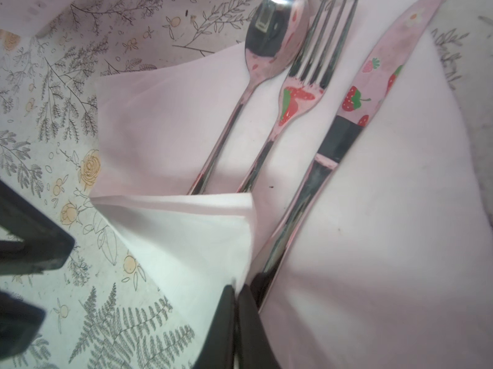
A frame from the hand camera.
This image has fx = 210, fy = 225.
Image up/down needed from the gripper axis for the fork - up
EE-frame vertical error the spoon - up 4 inches
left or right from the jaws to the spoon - right
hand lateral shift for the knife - right 3 inches
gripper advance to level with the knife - 2 inches
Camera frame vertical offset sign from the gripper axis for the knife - up
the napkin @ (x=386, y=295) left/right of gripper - right
